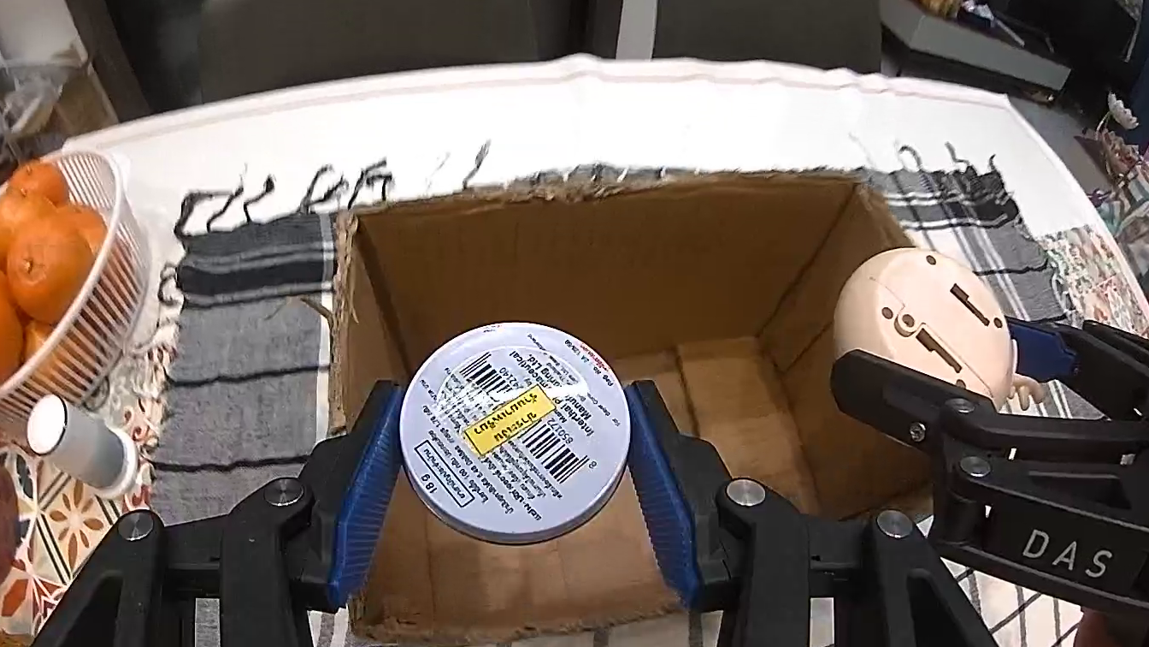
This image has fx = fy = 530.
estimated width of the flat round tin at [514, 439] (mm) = 47
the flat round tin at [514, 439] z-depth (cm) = 10
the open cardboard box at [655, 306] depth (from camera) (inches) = 10
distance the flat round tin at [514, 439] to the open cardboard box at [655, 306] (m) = 0.18
